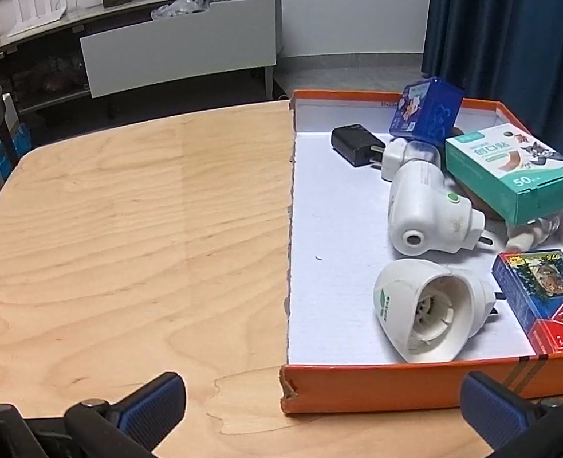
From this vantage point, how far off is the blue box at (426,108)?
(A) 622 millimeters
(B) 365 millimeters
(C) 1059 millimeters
(B)

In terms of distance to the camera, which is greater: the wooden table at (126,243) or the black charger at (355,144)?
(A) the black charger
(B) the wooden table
(A)

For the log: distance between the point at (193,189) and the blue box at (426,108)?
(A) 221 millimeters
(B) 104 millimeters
(A)

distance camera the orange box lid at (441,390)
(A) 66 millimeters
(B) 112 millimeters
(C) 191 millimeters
(C)

